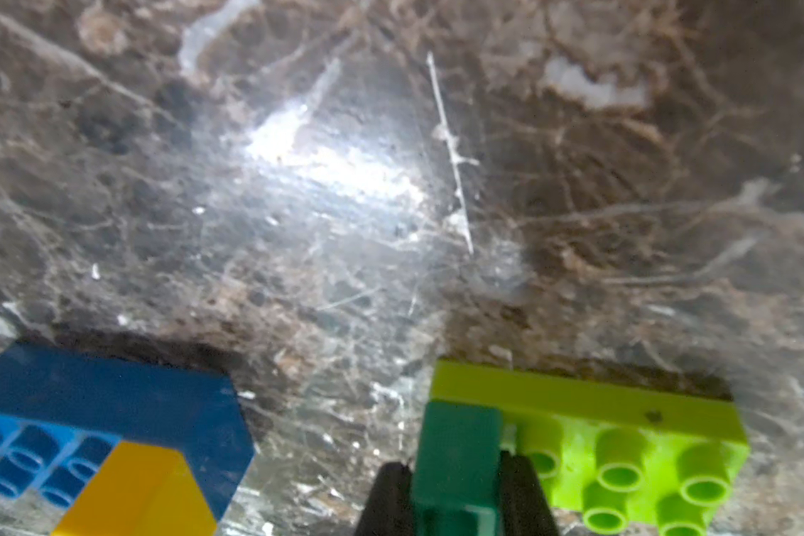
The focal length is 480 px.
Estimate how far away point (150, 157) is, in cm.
9.0
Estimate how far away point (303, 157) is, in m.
0.085
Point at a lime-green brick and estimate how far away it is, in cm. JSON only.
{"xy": [639, 455], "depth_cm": 9.4}
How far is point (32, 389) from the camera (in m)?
0.118
